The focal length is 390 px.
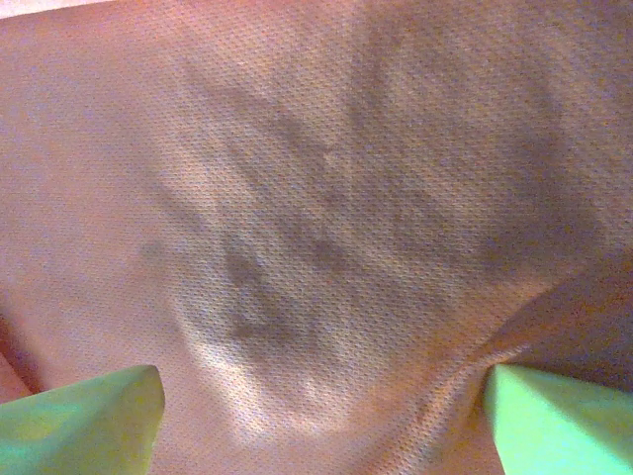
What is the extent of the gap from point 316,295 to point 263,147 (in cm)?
4.1

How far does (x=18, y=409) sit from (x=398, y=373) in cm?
8.1

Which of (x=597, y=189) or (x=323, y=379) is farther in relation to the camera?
(x=323, y=379)

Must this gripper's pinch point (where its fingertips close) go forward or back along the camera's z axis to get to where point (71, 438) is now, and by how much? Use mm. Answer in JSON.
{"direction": "back", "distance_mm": 32}

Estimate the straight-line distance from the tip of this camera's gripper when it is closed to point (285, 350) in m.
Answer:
0.02

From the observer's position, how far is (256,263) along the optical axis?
108 mm

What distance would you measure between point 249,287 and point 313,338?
0.02m

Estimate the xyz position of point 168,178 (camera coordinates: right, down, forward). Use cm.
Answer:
(-4.4, -1.8, 11.3)

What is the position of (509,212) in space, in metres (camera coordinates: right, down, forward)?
(0.043, -0.007, 0.086)

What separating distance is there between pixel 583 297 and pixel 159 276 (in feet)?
0.37

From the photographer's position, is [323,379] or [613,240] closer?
[613,240]

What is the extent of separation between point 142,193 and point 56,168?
3.6cm

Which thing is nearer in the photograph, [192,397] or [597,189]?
[597,189]

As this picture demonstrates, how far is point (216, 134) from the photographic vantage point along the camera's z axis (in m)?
0.11

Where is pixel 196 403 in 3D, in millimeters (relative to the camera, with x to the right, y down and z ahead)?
(-39, 51, 122)

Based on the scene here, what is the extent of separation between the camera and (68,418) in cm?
6.7

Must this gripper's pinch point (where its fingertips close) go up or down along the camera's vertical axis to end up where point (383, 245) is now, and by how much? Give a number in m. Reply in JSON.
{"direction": "up", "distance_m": 0.034}

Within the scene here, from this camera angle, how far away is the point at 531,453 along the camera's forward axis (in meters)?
0.07

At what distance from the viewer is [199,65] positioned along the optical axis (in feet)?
0.34

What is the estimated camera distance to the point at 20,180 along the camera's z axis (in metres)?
0.13

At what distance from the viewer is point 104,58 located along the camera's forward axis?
114 millimetres

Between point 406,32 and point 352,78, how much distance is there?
16 millimetres

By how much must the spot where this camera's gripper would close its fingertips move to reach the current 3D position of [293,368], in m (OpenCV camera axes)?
(-0.008, 0.001, 0.016)

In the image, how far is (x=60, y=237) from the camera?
0.427 ft

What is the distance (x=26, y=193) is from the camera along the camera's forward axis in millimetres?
132
